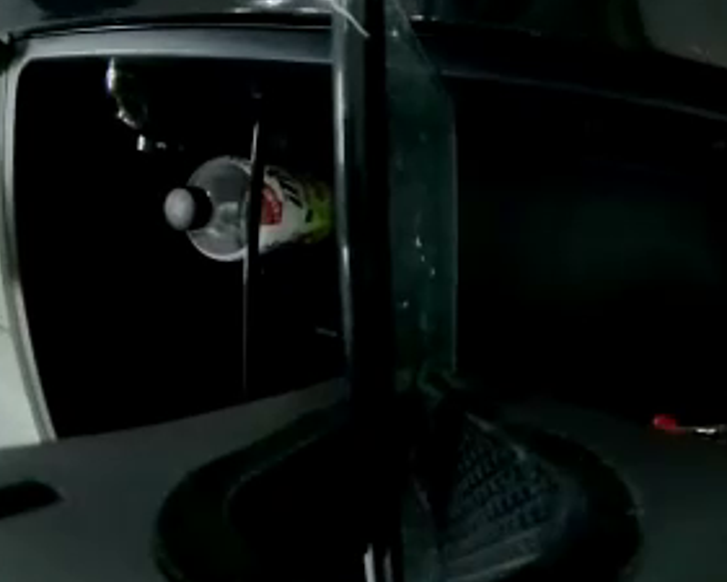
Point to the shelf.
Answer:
[379,161]

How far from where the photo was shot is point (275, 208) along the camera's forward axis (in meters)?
0.312

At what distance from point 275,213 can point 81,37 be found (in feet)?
0.612

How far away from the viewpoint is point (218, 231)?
308mm

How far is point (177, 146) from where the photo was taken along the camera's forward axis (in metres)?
0.254

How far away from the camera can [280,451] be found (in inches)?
3.10

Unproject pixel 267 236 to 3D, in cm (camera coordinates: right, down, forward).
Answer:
(-7.8, -4.2, 31.5)

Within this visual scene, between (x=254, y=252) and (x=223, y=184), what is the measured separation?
2.57 inches

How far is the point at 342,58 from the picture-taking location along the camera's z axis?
71 mm

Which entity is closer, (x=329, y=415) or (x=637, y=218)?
(x=329, y=415)

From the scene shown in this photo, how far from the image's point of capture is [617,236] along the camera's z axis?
1.319ft

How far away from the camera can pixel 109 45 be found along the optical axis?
0.158 m

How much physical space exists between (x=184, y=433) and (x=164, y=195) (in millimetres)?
297

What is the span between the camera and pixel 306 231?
1.244 ft

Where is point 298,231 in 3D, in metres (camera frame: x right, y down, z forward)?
(-0.061, -0.054, 0.363)

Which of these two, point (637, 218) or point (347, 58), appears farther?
point (637, 218)

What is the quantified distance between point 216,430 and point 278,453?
13 mm
